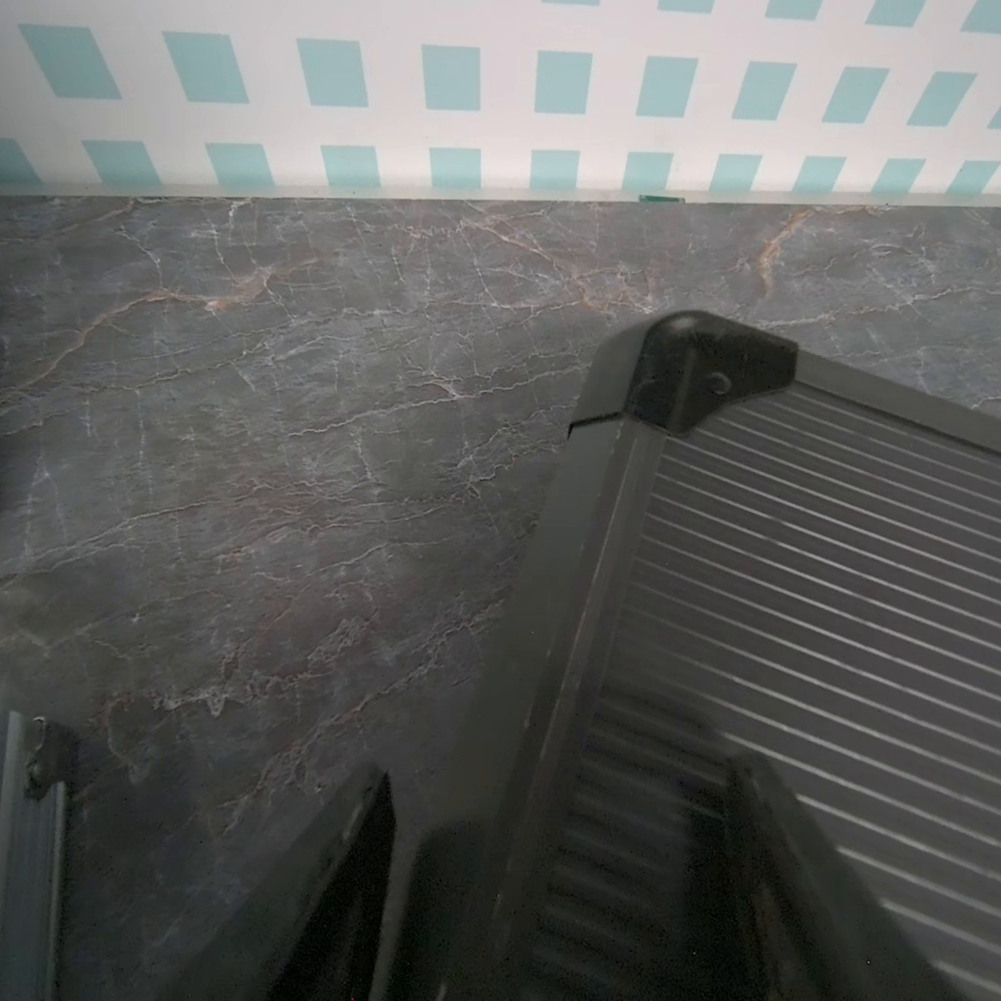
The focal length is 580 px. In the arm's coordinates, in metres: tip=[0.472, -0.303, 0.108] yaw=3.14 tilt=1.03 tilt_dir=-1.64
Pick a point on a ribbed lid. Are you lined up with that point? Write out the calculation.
Ribbed lid: at (971, 639)
Spot straight below the gripper: (554, 796)
Gap right in the picture ≈ 0.092 m
Gap up in the picture ≈ 0.029 m
Picture right, in the arm's axes = (cos(yaw), sin(yaw)) = (cos(3.14), sin(3.14)) = (-1.000, 0.002)
Picture up, in the arm's axes = (-sin(yaw), cos(yaw)) = (-0.002, -1.000)
Move = gap right · picture right + gap up · picture up = 0.092 · (-1.000, 0.002) + 0.029 · (-0.002, -1.000) = (-0.092, -0.029) m
New position = tip + move = (0.472, -0.303) + (-0.092, -0.029) = (0.380, -0.332) m
Distance to move = √((-0.092)² + (-0.029)²) = 0.096 m
Lined up (within 0.02 m)? 0.096 ≥ 0.02, so no
